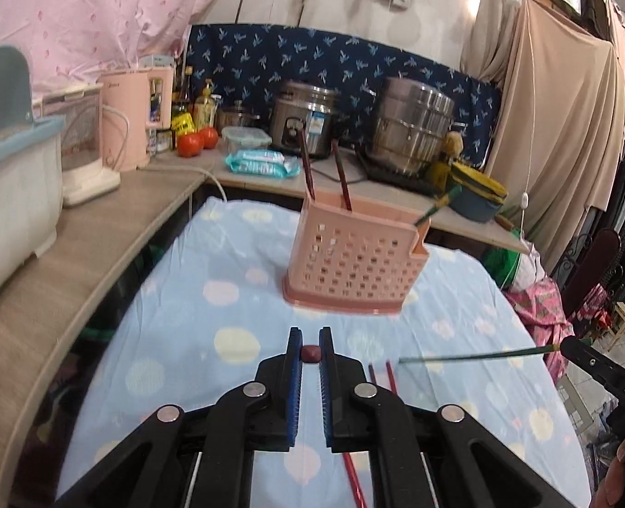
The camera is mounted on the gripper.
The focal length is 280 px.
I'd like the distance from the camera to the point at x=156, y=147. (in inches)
Estimated at 28.6 inches.

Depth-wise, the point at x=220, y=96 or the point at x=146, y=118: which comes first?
Looks like the point at x=146, y=118.

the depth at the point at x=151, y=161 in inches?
It's about 23.7 inches away.

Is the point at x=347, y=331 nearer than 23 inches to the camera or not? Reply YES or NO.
YES.

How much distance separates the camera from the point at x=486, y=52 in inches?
34.4 inches or so.

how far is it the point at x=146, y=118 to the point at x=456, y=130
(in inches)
The distance is about 46.8 inches.

